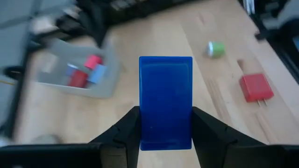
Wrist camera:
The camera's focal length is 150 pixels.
Find the distance between point (279,14) and the blue block at (166,102).
Answer:
47.4 centimetres
What depth does the camera see the blue block at (166,102) at?
Answer:
9.6 centimetres
Camera-to-point (83,48) range?
Answer:
39.8 centimetres
Check which of point (69,76) and point (279,68) is farther from the camera.
Answer:
Point (69,76)
From this vantage point, how far off is point (278,97)?
Answer:
31.4 centimetres
What is the distance between the camera and point (0,93)?
Answer:
44.9 centimetres
Distance of point (83,48) relative to point (279,68)?
Answer:
47.6 centimetres
Estimate the distance between the camera and point (1,65).
Answer:
48.8 centimetres
